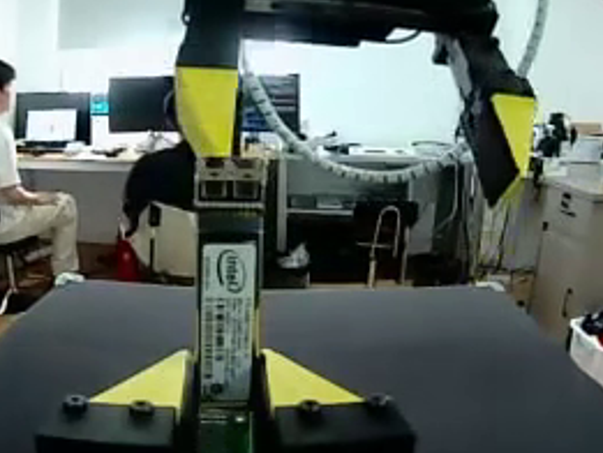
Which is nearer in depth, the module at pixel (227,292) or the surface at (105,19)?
The module at pixel (227,292).

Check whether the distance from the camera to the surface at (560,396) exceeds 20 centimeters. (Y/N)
Y.

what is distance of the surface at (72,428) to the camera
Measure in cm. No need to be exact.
9 centimeters.

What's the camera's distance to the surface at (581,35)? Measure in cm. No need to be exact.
281 centimeters.

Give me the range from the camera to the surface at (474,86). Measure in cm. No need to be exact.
17 centimeters.

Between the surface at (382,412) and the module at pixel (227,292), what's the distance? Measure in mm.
51 millimeters.

